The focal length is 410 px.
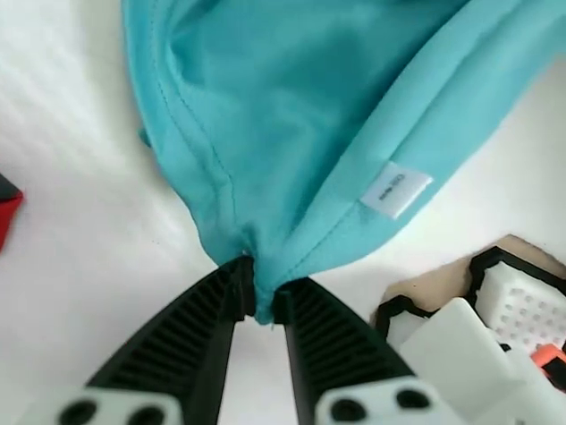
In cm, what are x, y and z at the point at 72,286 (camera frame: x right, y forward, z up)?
(-9.3, 17.9, -3.3)

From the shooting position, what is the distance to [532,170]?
0.615ft

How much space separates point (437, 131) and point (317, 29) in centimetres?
5.4

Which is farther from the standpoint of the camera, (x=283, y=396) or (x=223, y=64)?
(x=283, y=396)

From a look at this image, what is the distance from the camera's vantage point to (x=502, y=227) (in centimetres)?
20.4

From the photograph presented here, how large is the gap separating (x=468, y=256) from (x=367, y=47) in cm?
12.6

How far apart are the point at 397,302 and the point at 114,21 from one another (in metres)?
0.181

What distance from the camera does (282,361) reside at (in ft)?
0.761

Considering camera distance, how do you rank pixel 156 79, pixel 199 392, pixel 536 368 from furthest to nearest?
pixel 536 368 → pixel 156 79 → pixel 199 392

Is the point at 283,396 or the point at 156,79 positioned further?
the point at 283,396

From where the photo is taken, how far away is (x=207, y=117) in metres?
0.141

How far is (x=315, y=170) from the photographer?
0.484ft

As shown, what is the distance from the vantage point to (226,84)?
138 mm

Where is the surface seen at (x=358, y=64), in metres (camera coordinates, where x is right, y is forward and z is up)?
(0.026, 0.140, 0.051)

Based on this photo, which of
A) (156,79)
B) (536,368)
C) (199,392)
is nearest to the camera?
(199,392)

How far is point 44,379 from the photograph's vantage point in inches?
8.22

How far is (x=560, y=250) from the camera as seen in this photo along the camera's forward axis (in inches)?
8.65

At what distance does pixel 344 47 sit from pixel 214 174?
0.063m

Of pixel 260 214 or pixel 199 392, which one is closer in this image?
pixel 199 392

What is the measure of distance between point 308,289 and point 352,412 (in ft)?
0.149

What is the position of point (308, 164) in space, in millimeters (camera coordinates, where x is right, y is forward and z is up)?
(9, 147, 18)

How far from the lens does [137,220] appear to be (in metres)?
0.166

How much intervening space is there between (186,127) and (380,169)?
0.068 metres
